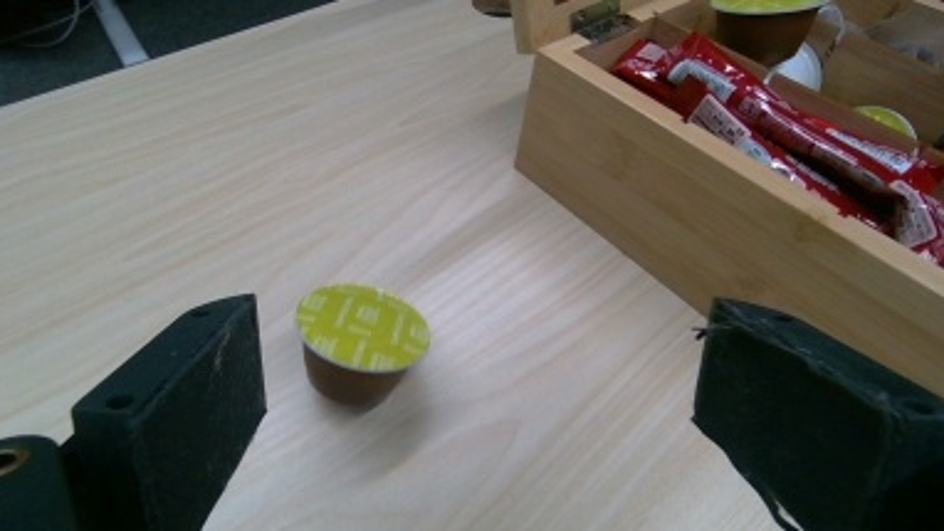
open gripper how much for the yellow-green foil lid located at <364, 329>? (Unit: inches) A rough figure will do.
2 inches

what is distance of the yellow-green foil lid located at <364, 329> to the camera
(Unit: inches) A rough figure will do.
8 inches

